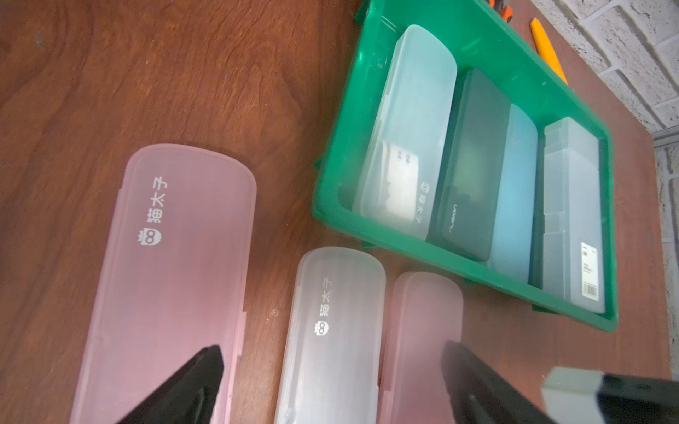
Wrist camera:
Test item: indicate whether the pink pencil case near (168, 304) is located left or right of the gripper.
left
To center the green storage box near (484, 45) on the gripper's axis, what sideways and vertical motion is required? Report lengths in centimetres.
16.0 right, 12.9 up
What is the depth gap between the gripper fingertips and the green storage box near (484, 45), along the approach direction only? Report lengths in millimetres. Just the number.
242
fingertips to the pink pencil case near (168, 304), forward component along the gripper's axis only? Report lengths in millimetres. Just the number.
40
